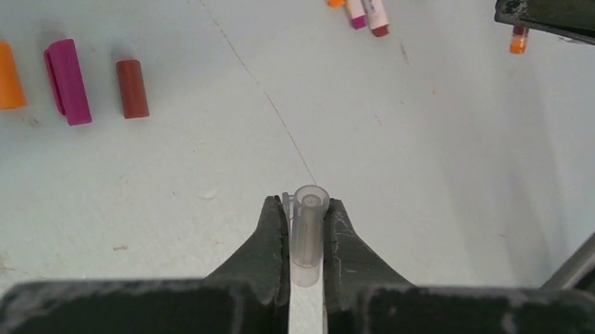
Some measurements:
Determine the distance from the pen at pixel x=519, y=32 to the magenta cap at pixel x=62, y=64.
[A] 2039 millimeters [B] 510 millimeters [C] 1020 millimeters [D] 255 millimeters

[D] 255 millimeters

